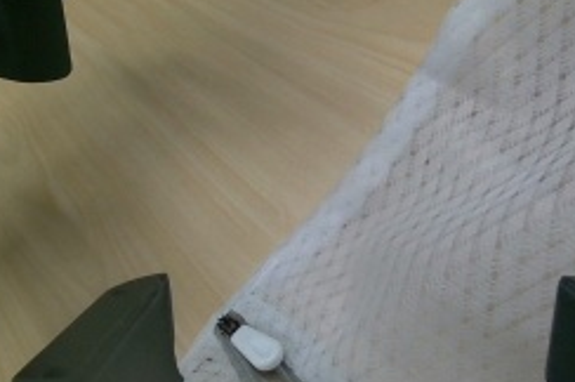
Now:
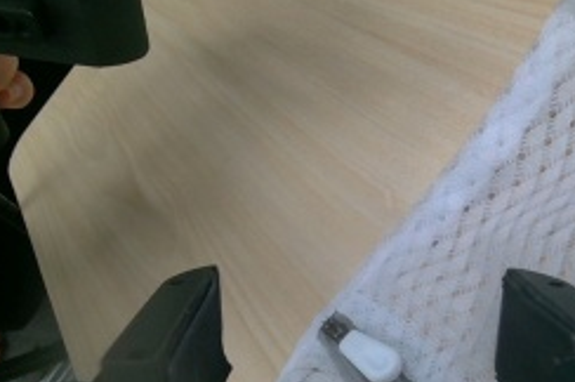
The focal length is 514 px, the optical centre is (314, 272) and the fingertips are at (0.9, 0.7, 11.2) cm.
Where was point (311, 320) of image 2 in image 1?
[209, 317]
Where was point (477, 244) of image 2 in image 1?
[350, 255]
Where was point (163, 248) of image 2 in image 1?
[75, 255]
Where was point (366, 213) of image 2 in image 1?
[263, 227]
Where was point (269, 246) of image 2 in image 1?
[176, 253]
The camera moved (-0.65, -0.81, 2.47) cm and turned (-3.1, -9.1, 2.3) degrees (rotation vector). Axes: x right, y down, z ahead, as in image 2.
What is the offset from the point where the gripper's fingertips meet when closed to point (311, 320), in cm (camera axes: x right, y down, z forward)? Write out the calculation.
Match in image 1: (209, 317)
Lens distortion: small
Without the rotation = (209, 317) rotated by (3.1, 9.1, -2.3) degrees = (294, 291)
Shift in y = 291 - 320 = -29 px
Pixels from centre = 291 - 272 = 19 px
Depth = (focal length * move down - pixels from centre * move ahead) / shift = (514 * (-0.81) - 19 * 2.47) / (-29) = (-416.34 - 46.93) / (-29) = -463.27 / (-29) = 16.0 cm
Right of the camera = (x - centre x) * depth / focal length = (311 - 314) * 16.0 / 514 = -0.1 cm
Down from the camera = (y - centre y) * depth / focal length = (320 - 272) * 16.0 / 514 = 1.5 cm
From the fingertips = (right, down, depth) - fingertips = (-0.1, 1.5, 16.0) - (0.9, 0.7, 11.2) = (-1.0, 0.8, 4.8) cm
Is that point where the fingertips would close? no
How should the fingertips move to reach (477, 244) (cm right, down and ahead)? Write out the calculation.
Match in image 1: (350, 255)
Lens distortion: small
Without the rotation = (350, 255) rotated by (3.1, 9.1, -2.3) degrees = (433, 223)
Shift in x = 433 - 477 = -44 px
Pixels from centre = 433 - 314 = 119 px
Depth = (focal length * move right - pixels from centre * move ahead) / shift = (514 * (-0.65) - 119 * 2.47) / (-44) = (-334.1 - 293.93) / (-44) = -628.03 / (-44) = 14.3 cm
Right of the camera = (x - centre x) * depth / focal length = (477 - 314) * 14.3 / 514 = 4.5 cm
Down from the camera = (y - centre y) * depth / focal length = (244 - 272) * 14.3 / 514 = -0.8 cm
From the fingertips = (right, down, depth) - fingertips = (4.5, -0.8, 14.3) - (0.9, 0.7, 11.2) = (3.6, -1.5, 3.1) cm
Is that point where the fingertips would close? no
